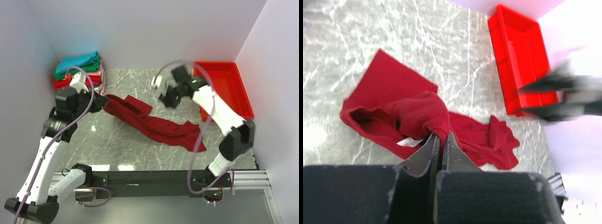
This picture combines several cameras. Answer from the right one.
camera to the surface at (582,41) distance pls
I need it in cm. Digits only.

71.5

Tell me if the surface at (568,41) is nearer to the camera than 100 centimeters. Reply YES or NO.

YES

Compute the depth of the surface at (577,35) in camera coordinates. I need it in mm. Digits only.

729

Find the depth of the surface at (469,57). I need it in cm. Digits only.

63.6

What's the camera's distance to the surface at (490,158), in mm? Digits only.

572

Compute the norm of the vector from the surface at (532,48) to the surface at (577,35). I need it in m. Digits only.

0.180

